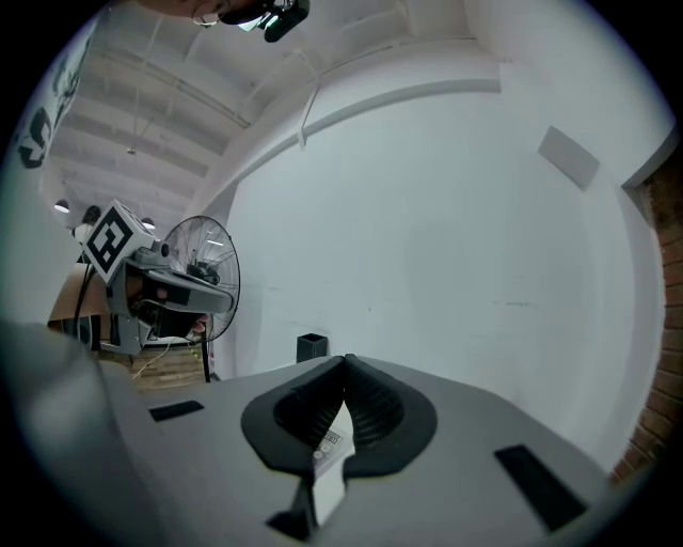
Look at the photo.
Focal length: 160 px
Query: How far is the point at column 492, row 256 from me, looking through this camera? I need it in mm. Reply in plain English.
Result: From where the picture was taken, the point at column 492, row 256 is about 407 mm away.
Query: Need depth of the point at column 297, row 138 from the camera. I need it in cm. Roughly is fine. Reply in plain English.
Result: Along the camera's viewing axis, the point at column 297, row 138 is 105 cm out.
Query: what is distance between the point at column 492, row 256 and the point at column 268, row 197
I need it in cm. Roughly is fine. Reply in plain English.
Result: distance from the point at column 492, row 256 to the point at column 268, row 197 is roughly 139 cm
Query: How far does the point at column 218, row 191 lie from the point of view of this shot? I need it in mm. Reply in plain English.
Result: From the viewpoint of this photo, the point at column 218, row 191 is 1876 mm away.
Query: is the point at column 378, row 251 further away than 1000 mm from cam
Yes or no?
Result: No
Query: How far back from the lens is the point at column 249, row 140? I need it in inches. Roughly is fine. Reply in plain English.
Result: The point at column 249, row 140 appears at a camera distance of 66 in.
